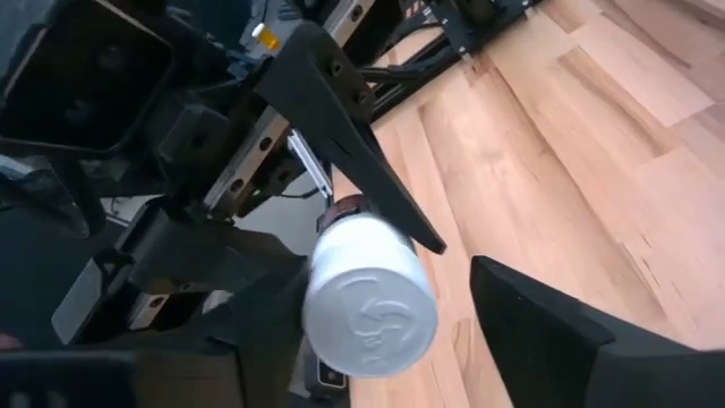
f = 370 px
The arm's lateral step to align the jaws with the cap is 8mm left.
